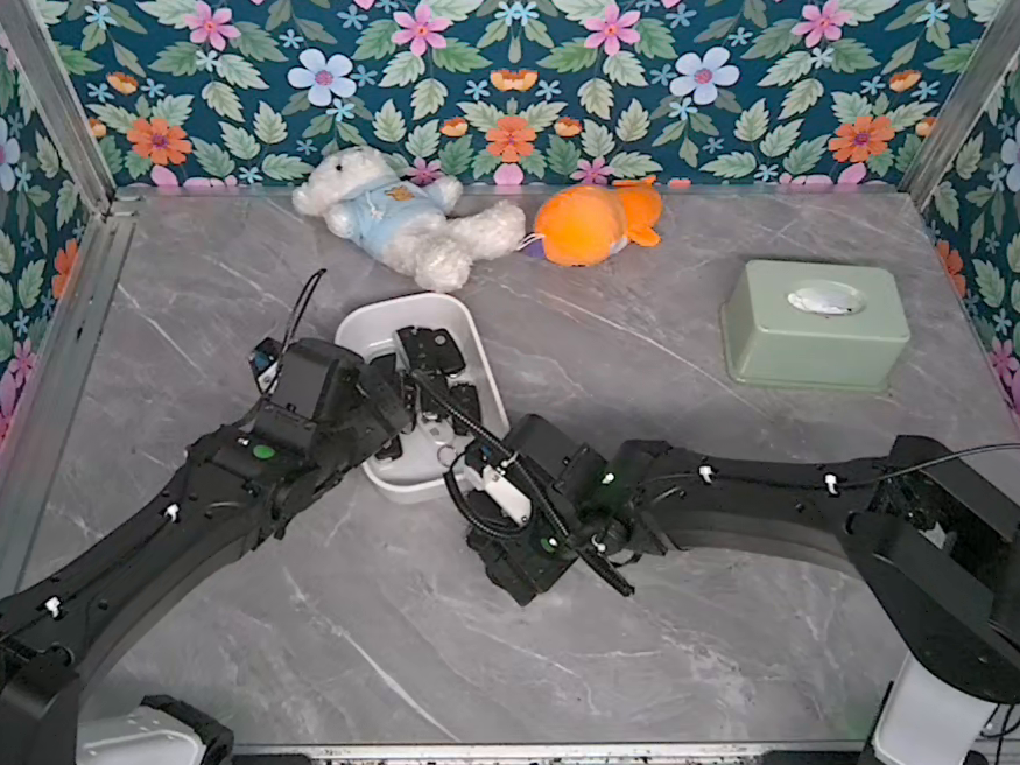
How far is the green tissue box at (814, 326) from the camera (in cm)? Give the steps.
Real size ≈ 15.5 cm
Edge pixels: (810, 390), (817, 261)
Size in the image = √((817 − 810)² + (390 − 261)²) = 129 px
Focal length ≈ 850 px
Distance = focal length × real size / size in the image = 850 × 15.5 / 129 = 102.1 cm
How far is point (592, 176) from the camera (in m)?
1.248
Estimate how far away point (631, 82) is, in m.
1.122
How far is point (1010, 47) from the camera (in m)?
1.040
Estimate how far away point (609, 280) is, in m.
1.128
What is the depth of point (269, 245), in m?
1.169
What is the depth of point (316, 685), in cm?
81.9
